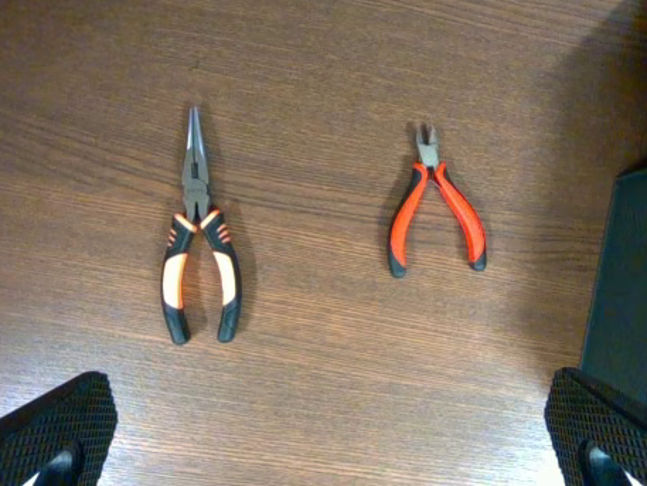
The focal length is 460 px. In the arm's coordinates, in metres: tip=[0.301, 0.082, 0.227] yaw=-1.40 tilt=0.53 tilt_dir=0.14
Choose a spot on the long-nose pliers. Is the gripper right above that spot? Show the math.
Long-nose pliers: pixel (201, 217)
Going straight down, the gripper lands at: (325, 302)
Offset right in the image: about -0.086 m
Offset up in the image: about 0.059 m
Image right, in the arm's axes = (cos(yaw), sin(yaw)) = (cos(-1.40), sin(-1.40)) = (0.170, -0.985)
Image up, in the arm's axes = (-sin(yaw), cos(yaw)) = (0.985, 0.170)
Move = offset right * image right + offset up * image up = -0.086 * (0.170, -0.985) + 0.059 * (0.985, 0.170) = (0.043, 0.095) m
New position = tip + move = (0.301, 0.082) + (0.043, 0.095) = (0.344, 0.177) m
Distance to move = sqrt(0.043^2 + 0.095^2) = 0.104 m
Lined up (within 0.02 m)? 0.104 >= 0.02, so no
